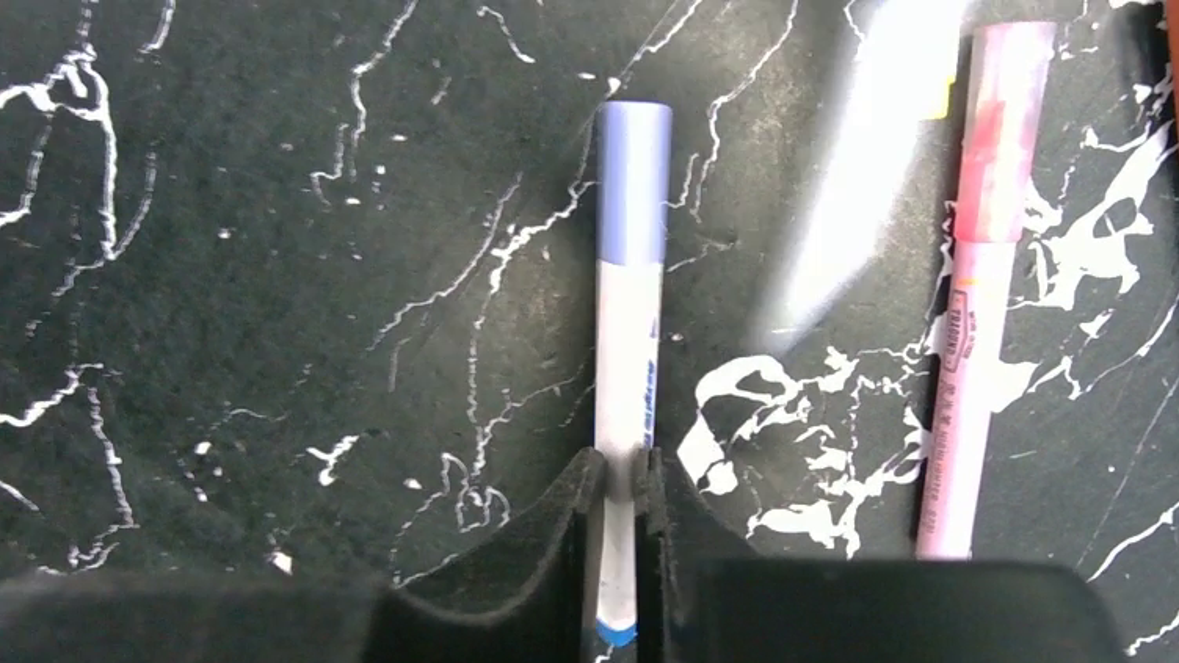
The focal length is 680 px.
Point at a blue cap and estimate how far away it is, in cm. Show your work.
Pixel: (632, 121)
Edges: (633, 264), (635, 102)
Size in the image = √((635 - 633)² + (264 - 102)²) = 162 px
Physical size ≈ 2.9 cm
Depth = focal length × physical size / size in the image = 680 × 2.9 / 162 = 12.2 cm
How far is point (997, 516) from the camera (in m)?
0.162
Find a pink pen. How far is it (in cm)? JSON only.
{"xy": [1012, 46], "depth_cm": 12.1}
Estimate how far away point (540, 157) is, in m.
0.137
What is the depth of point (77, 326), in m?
0.151
